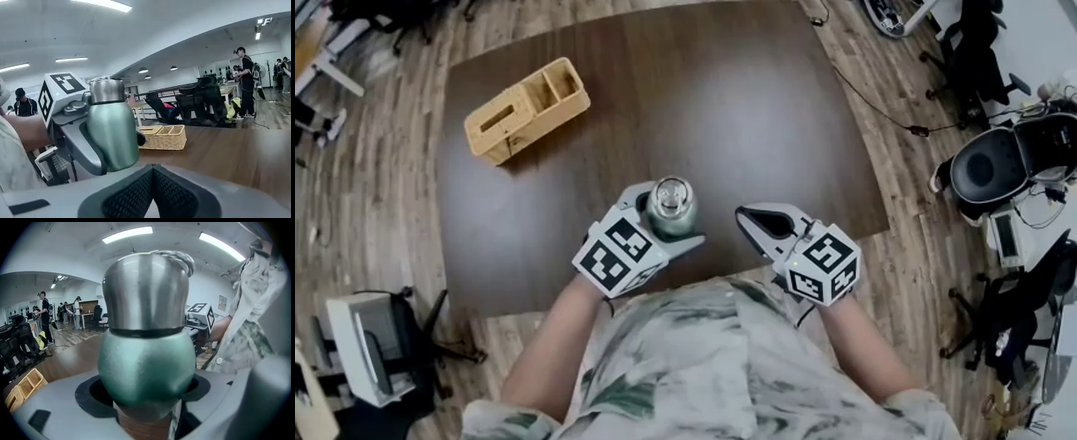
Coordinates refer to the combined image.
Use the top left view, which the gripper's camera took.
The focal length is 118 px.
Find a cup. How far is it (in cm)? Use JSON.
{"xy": [110, 132], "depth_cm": 14.7}
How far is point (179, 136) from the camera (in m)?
0.576
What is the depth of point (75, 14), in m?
2.490
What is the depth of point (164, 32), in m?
3.081
